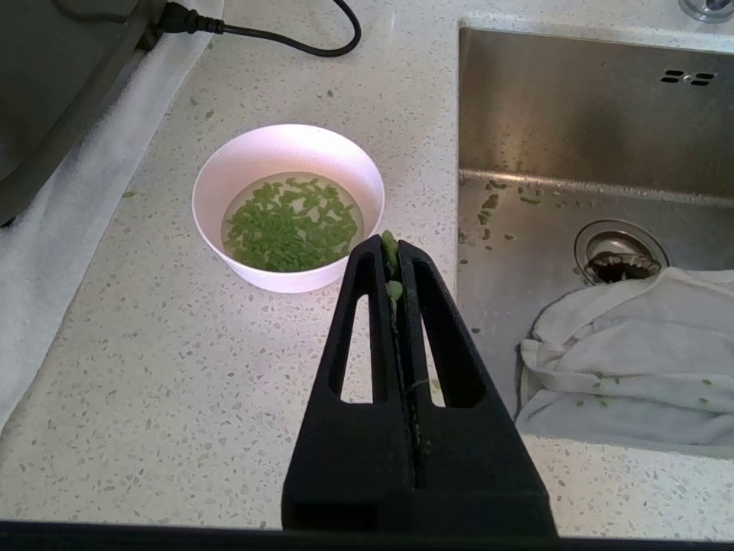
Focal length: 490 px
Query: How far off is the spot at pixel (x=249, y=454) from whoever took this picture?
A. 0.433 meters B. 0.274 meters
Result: B.
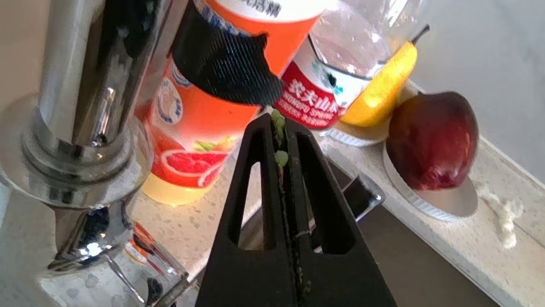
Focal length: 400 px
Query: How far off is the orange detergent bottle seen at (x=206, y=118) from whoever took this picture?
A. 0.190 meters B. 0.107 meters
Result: A.
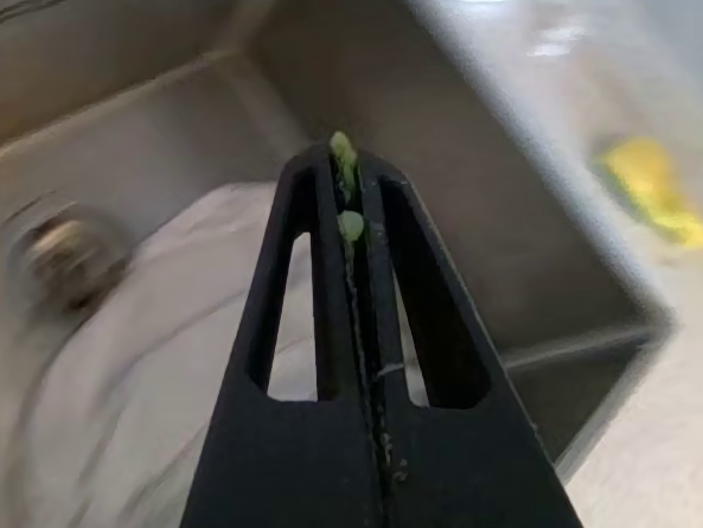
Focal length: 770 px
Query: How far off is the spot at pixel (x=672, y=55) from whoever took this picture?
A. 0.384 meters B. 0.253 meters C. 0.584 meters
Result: C.
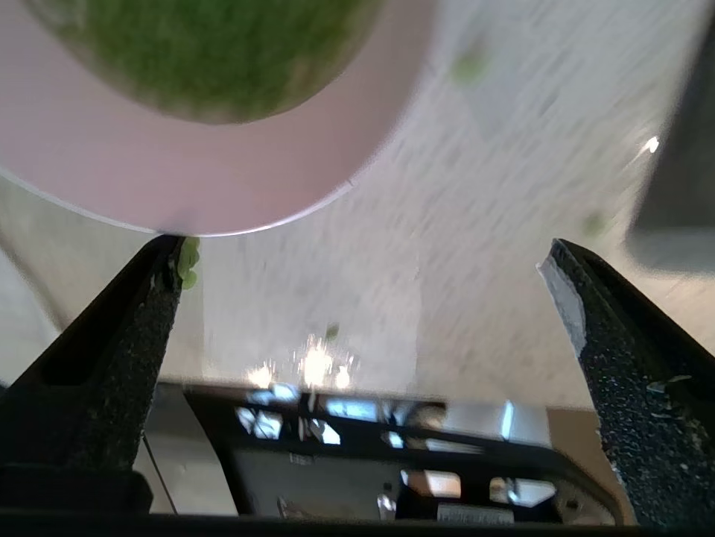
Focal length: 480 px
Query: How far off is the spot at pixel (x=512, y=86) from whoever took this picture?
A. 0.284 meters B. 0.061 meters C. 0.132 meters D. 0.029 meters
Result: C.
